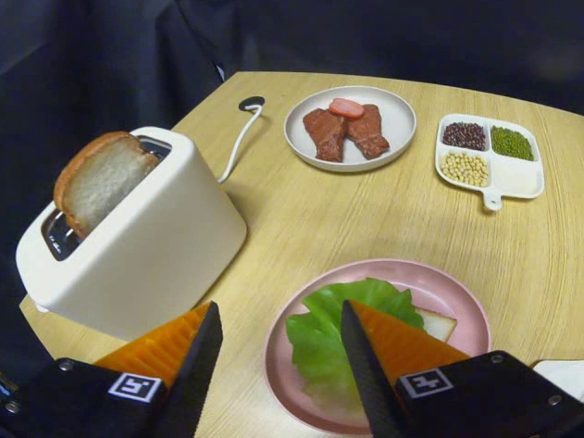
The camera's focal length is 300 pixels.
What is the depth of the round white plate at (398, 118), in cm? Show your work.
Actual size ≈ 21.5 cm
Edges: (284, 129), (415, 129)
Apparent size = 415 − 284 = 131 px
Distance = focal length × actual size / apparent size = 300 × 21.5 / 131 = 49.2 cm
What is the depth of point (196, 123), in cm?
63.9
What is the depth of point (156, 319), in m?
0.265
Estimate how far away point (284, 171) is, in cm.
45.9
